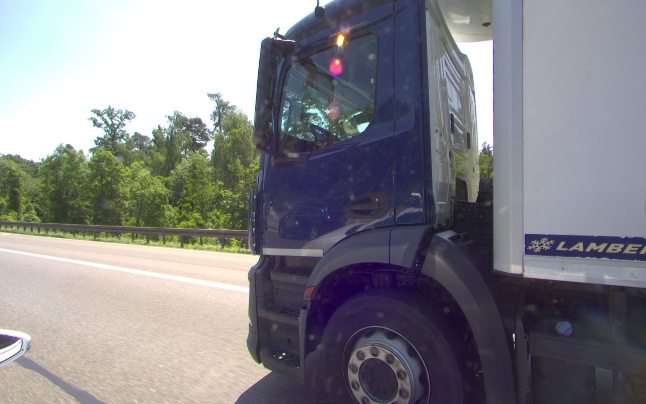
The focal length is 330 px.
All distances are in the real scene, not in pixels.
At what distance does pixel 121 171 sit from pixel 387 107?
45.5 m

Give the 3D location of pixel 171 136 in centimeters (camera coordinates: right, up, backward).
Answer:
(-2101, 958, -4569)

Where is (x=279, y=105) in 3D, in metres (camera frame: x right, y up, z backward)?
(-0.28, 0.64, -2.12)

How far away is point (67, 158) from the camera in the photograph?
3931 cm

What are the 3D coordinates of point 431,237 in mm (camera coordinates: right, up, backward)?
(598, -154, -1829)

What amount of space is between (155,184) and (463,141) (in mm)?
33904

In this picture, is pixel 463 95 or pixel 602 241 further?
pixel 463 95

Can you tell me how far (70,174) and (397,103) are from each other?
156ft

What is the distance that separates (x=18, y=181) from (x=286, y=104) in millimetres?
75782

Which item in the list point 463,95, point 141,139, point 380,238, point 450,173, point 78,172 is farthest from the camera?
point 141,139

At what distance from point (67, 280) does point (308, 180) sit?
741cm

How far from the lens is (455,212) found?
75.3 inches

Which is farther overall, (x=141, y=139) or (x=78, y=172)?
(x=141, y=139)

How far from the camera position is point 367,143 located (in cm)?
215

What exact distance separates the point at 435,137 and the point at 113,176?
4675cm

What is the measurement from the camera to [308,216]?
239 cm

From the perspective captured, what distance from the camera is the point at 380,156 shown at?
2.09 m

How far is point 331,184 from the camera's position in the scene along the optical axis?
2288 mm

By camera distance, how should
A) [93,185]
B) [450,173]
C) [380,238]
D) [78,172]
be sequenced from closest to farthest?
[450,173] < [380,238] < [93,185] < [78,172]

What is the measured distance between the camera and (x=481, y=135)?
10.2ft

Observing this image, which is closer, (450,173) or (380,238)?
(450,173)

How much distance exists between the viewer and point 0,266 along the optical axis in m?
9.08

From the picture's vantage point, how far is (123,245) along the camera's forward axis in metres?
14.8
